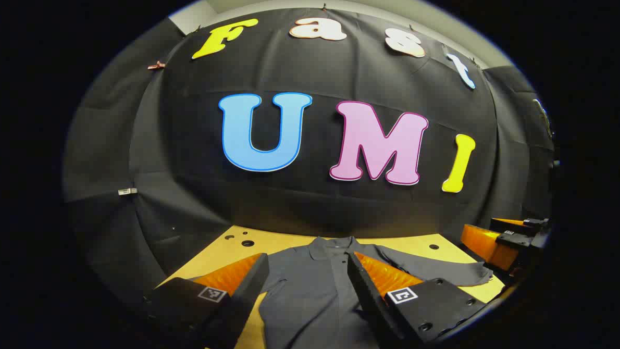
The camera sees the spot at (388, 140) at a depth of 52 centimetres.
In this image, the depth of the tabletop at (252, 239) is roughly 64 centimetres.
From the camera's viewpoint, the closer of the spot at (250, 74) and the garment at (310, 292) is the garment at (310, 292).
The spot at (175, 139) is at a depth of 57 centimetres.
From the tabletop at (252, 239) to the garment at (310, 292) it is 39 centimetres.
